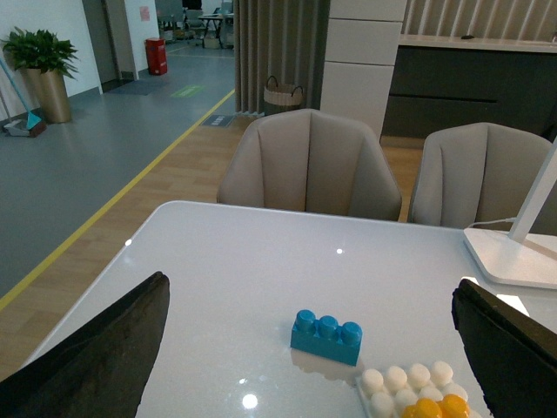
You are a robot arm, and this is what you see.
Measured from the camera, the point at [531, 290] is 63.2 centimetres away.
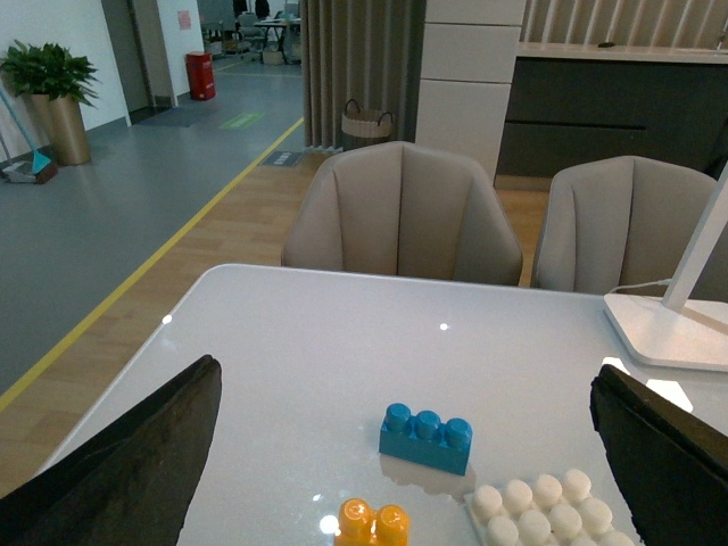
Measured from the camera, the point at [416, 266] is 90.9 centimetres away.
